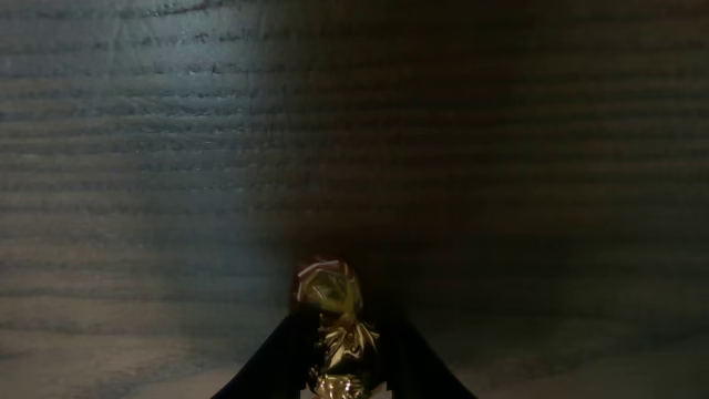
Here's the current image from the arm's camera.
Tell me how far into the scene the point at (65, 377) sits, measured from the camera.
Roughly 10.4 centimetres from the viewpoint.
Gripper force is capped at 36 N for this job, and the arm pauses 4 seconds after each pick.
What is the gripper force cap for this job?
36 N
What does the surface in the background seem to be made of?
It looks like wood, or something with a wood-grain finish.
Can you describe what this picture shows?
A small, shiny gold-wrapped item that looks like a candy sits between dark gripper fingers at the bottom edge, over a dark surface with a wood-like grain.
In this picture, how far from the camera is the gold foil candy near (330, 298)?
It's roughly 8.3 centimetres from the lens.
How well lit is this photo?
Quite dim, with a pale sheen at left
